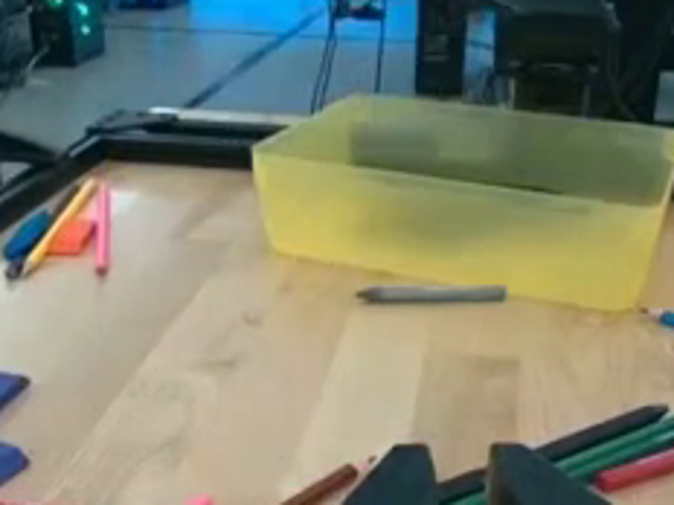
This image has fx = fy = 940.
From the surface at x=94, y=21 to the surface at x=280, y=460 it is 5229 mm.
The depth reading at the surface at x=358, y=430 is 420 mm.
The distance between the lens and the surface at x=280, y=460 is 399 mm.
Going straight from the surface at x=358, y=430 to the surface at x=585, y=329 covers 164 mm.
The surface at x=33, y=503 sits 371 mm from the camera.
